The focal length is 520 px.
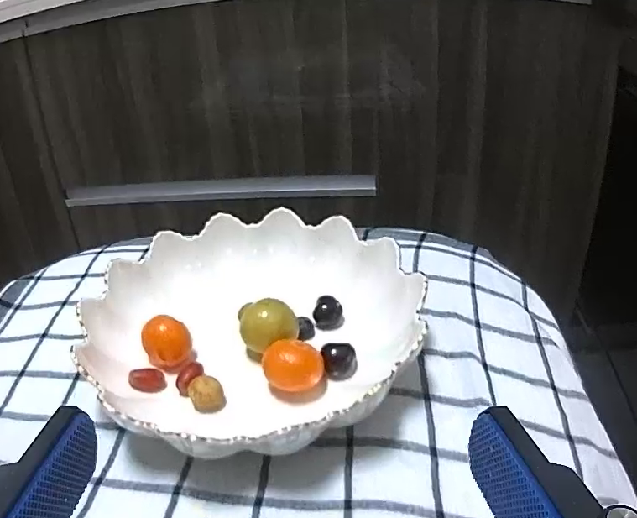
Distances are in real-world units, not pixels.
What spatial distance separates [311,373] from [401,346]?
7.0cm

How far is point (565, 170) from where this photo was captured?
0.822 metres

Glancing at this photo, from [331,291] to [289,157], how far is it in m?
0.416

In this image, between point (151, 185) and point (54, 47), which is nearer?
point (54, 47)

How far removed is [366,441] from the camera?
0.355 meters

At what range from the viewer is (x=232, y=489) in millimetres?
326

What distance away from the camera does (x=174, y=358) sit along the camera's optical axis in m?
0.406

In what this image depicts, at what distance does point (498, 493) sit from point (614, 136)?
81.0 centimetres

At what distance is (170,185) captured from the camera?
2.883 feet

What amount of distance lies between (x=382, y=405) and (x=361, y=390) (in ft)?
0.069

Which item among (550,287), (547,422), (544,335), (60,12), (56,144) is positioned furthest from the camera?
(550,287)

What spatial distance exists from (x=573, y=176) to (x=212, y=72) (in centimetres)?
63.5

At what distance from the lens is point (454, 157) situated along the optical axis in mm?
826

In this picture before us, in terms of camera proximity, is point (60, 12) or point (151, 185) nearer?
point (60, 12)

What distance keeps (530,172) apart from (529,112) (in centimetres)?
10.9

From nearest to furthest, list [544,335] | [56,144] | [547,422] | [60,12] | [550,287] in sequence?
[547,422] → [544,335] → [60,12] → [56,144] → [550,287]

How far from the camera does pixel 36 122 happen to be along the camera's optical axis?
81.3 cm

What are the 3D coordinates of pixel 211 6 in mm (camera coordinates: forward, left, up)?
(708, 158, 384)

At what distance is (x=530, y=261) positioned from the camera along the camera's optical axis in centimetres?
92.5

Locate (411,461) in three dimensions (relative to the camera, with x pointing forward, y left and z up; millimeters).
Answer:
(335, -66, -139)

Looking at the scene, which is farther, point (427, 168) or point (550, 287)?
point (550, 287)

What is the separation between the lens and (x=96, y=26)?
2.372 ft

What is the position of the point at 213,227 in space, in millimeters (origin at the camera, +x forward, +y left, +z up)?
(510, 104, 32)
